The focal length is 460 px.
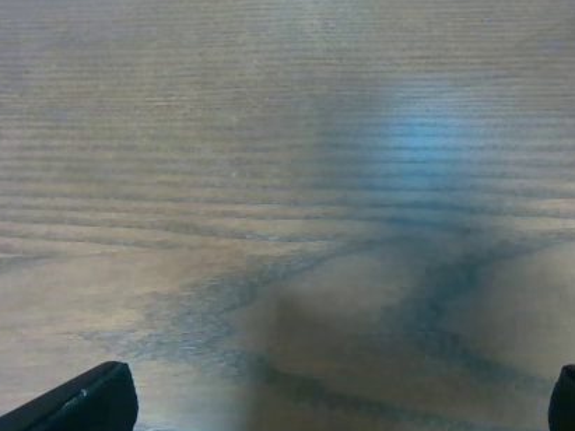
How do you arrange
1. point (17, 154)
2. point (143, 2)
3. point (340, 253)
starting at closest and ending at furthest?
point (340, 253)
point (17, 154)
point (143, 2)

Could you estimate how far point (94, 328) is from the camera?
0.193 metres

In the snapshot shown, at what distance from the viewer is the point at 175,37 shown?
0.252 meters

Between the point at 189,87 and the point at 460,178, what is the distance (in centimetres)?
14.1

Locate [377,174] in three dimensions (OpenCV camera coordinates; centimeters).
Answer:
(4.1, -1.9, 20.5)

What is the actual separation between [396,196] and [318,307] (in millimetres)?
60

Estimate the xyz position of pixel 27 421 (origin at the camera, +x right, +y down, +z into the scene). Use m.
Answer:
(-0.038, 0.031, 0.071)

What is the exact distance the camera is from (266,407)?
0.564 ft

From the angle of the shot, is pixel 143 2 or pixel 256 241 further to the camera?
pixel 143 2

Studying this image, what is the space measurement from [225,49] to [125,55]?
0.053 m

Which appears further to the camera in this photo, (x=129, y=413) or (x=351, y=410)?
(x=351, y=410)

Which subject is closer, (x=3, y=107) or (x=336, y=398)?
(x=336, y=398)

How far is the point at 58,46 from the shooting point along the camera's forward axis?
259 mm

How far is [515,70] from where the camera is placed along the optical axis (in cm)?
21.8

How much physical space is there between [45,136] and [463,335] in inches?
8.45

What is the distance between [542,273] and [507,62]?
0.365 ft

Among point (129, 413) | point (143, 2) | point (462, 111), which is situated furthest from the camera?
point (143, 2)

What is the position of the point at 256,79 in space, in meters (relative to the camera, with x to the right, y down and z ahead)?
(-0.015, -0.069, 0.235)

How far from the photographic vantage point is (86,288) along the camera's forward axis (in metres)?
0.201

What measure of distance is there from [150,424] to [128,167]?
11.4cm

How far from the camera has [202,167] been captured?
217 millimetres

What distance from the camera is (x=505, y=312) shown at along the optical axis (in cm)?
17.3

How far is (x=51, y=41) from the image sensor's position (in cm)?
26.1
